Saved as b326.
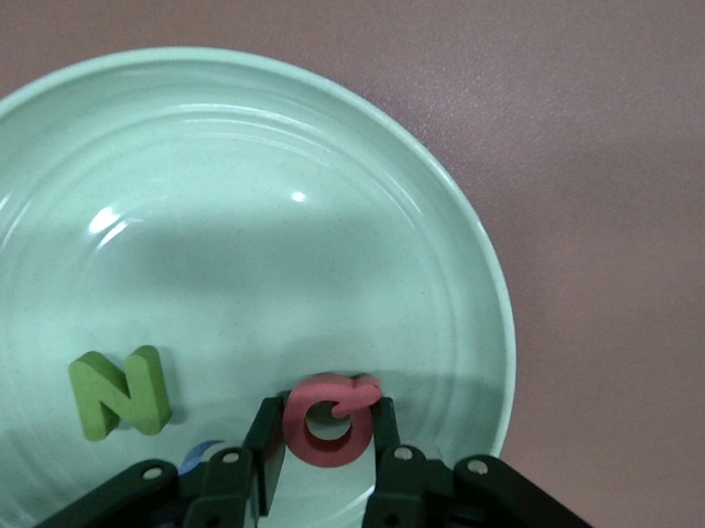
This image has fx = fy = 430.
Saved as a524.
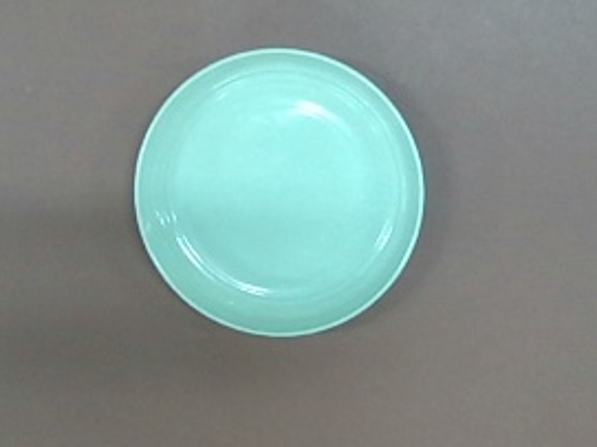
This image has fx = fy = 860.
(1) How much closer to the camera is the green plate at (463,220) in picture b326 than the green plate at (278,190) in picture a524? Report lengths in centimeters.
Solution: 48.1 centimetres
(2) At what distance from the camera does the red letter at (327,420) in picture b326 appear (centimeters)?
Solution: approximately 15.9 centimetres
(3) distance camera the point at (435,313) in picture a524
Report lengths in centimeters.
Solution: approximately 61.4 centimetres
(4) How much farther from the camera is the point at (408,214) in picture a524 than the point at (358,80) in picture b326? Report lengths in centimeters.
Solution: 44.5 centimetres
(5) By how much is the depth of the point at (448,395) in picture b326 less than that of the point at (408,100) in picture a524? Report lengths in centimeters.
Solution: 44.1 centimetres
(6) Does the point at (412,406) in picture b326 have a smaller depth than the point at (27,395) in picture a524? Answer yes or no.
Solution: yes
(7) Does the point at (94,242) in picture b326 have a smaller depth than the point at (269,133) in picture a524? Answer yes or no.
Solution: yes
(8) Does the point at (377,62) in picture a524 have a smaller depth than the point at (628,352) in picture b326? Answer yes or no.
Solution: no
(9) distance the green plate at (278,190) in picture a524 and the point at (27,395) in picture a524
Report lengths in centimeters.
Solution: approximately 24.8 centimetres
